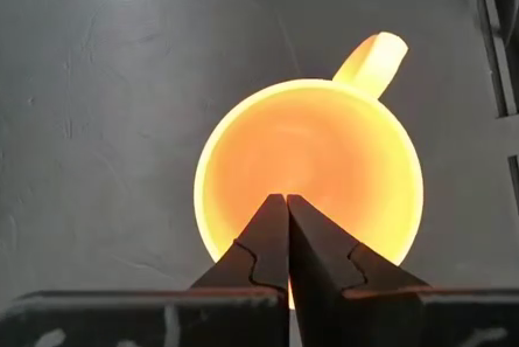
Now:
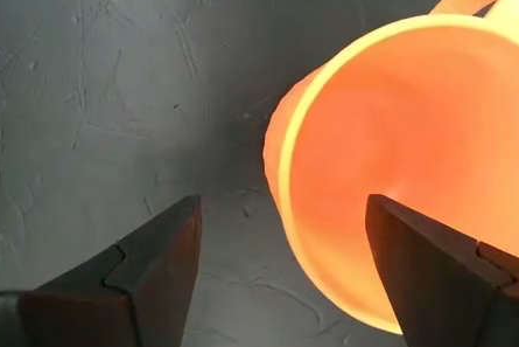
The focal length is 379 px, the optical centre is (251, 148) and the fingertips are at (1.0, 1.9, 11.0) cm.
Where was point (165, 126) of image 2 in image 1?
[136, 151]
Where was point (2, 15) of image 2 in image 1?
[8, 62]
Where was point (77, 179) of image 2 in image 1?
[63, 192]
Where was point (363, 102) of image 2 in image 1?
[294, 135]
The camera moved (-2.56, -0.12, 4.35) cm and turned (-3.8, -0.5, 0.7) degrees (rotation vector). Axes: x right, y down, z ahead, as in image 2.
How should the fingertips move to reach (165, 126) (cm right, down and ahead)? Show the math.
In image 1: (136, 151)
Lens distortion: small
With the camera's turn undone = (136, 151) rotated by (3.8, 0.5, -0.7) degrees = (139, 127)
Shift in x = 139 - 165 = -26 px
Pixels from centre = 139 - 251 = -112 px
Depth = (focal length × move right - pixels from centre × move ahead) / shift = (379 × (-2.56) - (-112) × 4.35) / (-26) = (-970.24 - (-487.2)) / (-26) = -483.04 / (-26) = 18.6 cm
Right of the camera = (x - centre x) × depth / focal length = (165 - 251) × 18.6 / 379 = -4.2 cm
Down from the camera = (y - centre y) × depth / focal length = (126 - 148) × 18.6 / 379 = -1.1 cm
Offset = (right, down, depth) - fingertips = (-4.2, -1.1, 18.6) - (1.0, 1.9, 11.0) = (-5.2, -3.0, 7.6) cm
Between the fingers? no
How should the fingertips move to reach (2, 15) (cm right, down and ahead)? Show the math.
In image 1: (8, 62)
Lens distortion: small
With the camera's turn undone = (8, 62) rotated by (3.8, 0.5, -0.7) degrees = (7, 39)
Shift in y = 39 - 15 = 24 px
Pixels from centre = 39 - 148 = -109 px
Depth = (focal length × move down - pixels from centre × move ahead) / shift = (379 × (-0.12) - (-109) × 4.35) / 24 = (-45.48 - (-474.15)) / 24 = 428.67 / 24 = 17.9 cm
Right of the camera = (x - centre x) × depth / focal length = (2 - 251) × 17.9 / 379 = -11.8 cm
Down from the camera = (y - centre y) × depth / focal length = (15 - 148) × 17.9 / 379 = -6.3 cm
Offset = (right, down, depth) - fingertips = (-11.8, -6.3, 17.9) - (1.0, 1.9, 11.0) = (-12.8, -8.2, 6.9) cm
Between the fingers? no
